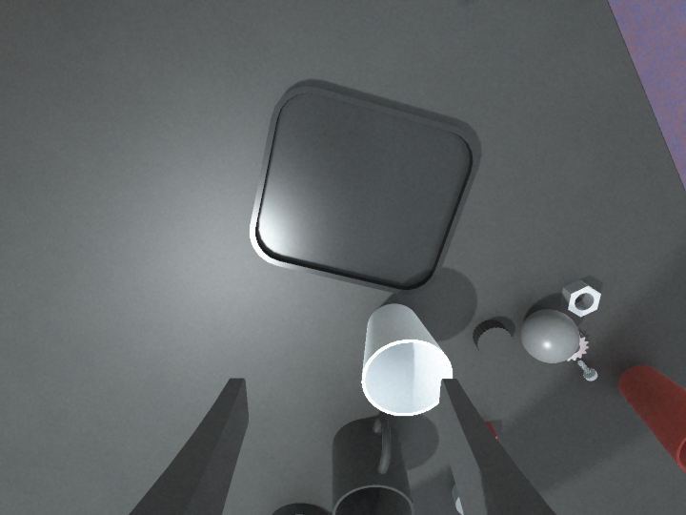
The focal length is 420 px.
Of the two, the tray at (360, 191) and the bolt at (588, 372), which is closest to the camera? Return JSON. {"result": "tray"}
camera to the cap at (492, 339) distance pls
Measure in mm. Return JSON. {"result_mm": 459}
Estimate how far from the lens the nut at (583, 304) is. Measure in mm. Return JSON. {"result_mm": 458}
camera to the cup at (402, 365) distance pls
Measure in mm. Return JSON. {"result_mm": 451}
